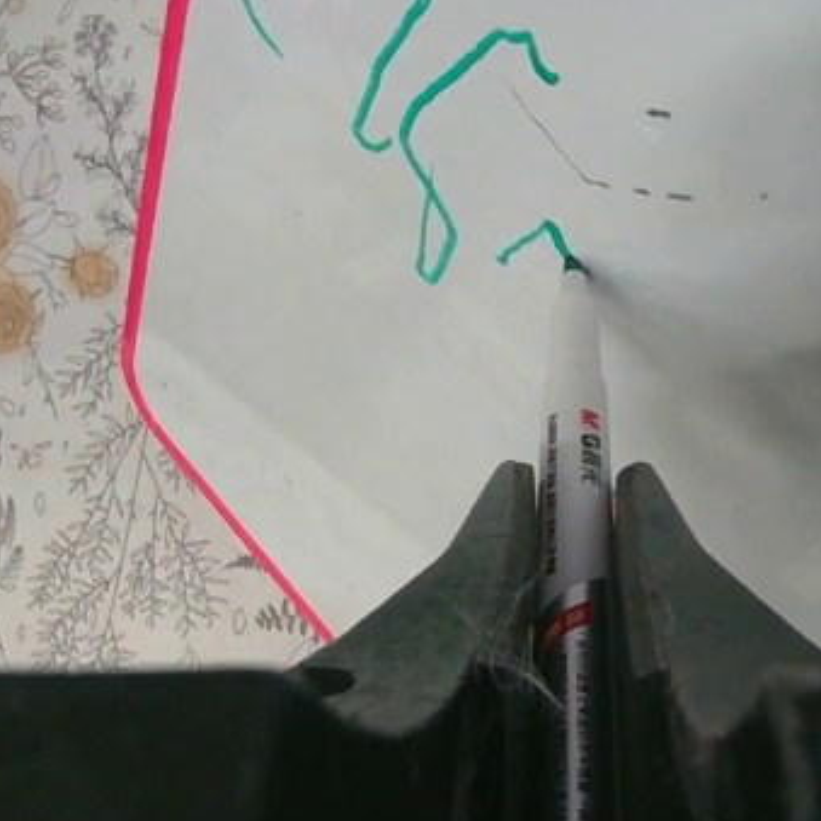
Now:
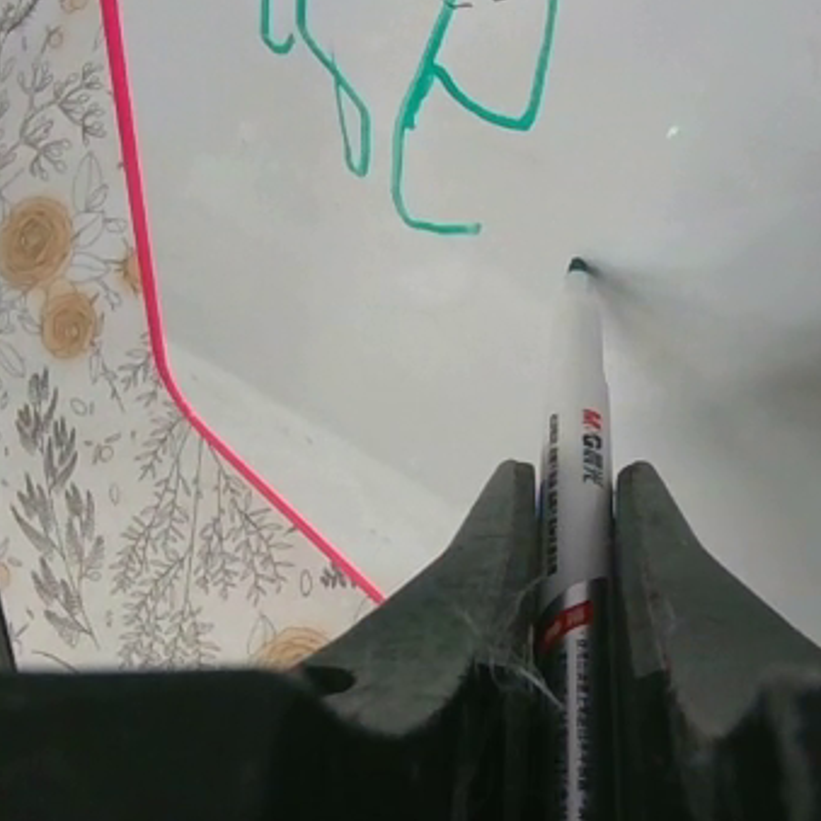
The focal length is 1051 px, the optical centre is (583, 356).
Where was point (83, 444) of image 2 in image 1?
[9, 447]
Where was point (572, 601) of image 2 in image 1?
on the gripper
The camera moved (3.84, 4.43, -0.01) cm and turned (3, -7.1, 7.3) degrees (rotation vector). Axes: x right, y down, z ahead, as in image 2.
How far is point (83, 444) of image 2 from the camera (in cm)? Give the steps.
Match in image 1: (9, 447)
Lens distortion: small
Corrected for the turn = (9, 447) rotated by (-3, 7.1, -7.3) degrees = (183, 557)
Parallax in y = 557 - 444 = 113 px
Pixels from centre = 557 - 356 = 201 px
Depth = (focal length * move down - pixels from centre * move ahead) / parallax = (1051 * 4.43 - 201 * (-0.01)) / 113 = (4655.93 - (-2.01)) / 113 = 4657.94 / 113 = 41.2 cm
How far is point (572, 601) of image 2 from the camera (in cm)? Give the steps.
Match in image 1: it moves with the camera, so can't triangulate
Estimated depth ≈ 11.8 cm
